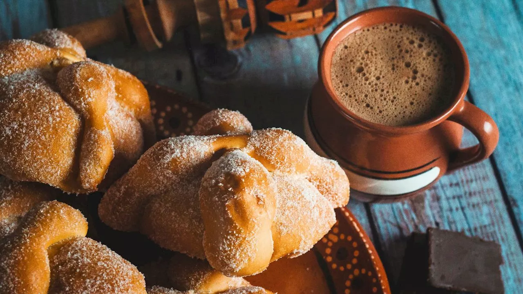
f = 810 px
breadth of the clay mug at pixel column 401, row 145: 0.111 meters
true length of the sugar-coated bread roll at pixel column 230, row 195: 0.123 meters
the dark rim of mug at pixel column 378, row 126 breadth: 0.083 meters
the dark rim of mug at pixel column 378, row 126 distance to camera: 0.437 meters
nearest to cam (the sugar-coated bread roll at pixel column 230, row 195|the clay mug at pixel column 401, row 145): the sugar-coated bread roll
